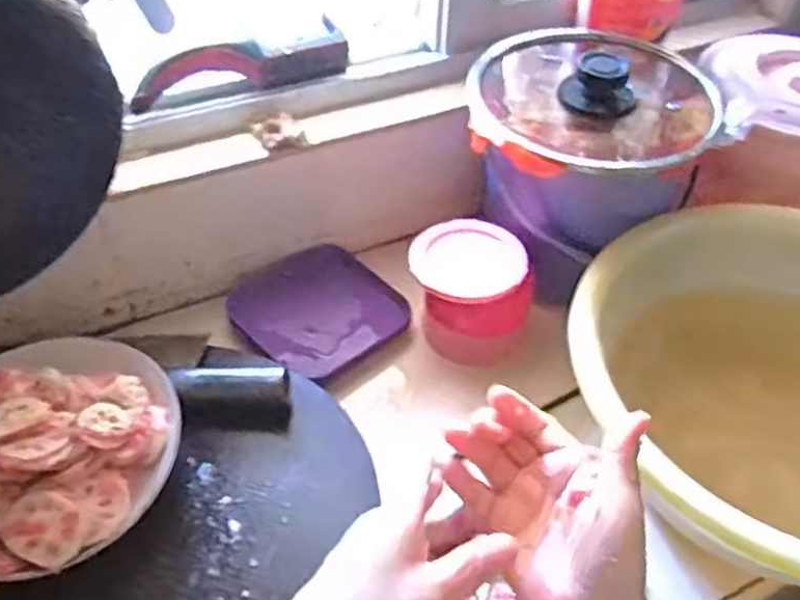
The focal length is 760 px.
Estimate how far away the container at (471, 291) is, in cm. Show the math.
Edge pixels: (470, 218), (470, 366)
Physical size across the view ≈ 14.5 cm
Size in pixels = 366 - 218 = 148 px
Distance from the camera = focal length × physical size / size in pixels = 760 × 14.5 / 148 = 74.5 cm
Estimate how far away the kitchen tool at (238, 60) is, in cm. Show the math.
Edge pixels: (131, 97), (348, 45)
Physical size across the view ≈ 21.2 cm
Size in pixels = √((348 - 131)² + (97 - 45)²) = 223 px
Distance from the camera = focal length × physical size / size in pixels = 760 × 21.2 / 223 = 72.3 cm
